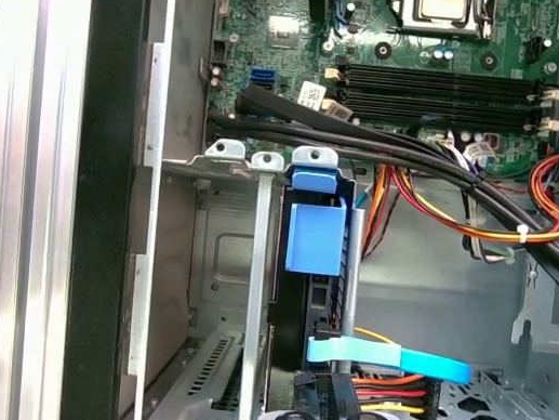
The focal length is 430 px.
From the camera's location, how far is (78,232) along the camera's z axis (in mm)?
151

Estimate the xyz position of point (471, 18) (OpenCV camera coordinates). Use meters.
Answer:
(0.134, -0.133, 0.291)

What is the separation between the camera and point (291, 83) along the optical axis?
30.3cm

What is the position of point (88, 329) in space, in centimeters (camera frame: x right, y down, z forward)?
(-6.7, 4.2, 15.1)

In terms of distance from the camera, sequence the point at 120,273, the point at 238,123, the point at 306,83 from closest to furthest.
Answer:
the point at 120,273
the point at 306,83
the point at 238,123

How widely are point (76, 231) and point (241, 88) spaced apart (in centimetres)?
18.3

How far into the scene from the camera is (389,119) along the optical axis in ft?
0.967

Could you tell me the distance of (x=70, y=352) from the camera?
0.498 feet

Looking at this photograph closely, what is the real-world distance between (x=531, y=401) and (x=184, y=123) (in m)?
0.294

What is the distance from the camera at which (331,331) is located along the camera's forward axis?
171 mm

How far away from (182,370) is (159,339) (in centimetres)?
2.9

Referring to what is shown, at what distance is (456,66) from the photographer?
296 millimetres

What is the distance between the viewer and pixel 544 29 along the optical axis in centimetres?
29.4

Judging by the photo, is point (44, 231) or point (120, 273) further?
point (44, 231)

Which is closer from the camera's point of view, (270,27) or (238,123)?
(238,123)

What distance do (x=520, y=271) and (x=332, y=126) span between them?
0.641 ft

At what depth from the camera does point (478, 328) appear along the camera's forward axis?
31.5 centimetres

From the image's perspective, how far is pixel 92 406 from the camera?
0.499 feet

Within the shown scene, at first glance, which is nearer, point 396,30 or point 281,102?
point 281,102

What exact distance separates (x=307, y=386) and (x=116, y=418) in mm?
71

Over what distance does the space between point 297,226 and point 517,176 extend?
21.0cm

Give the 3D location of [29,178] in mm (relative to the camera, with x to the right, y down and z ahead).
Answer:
(-191, -24, 333)

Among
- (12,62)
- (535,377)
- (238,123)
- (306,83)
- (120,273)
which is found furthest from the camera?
(12,62)
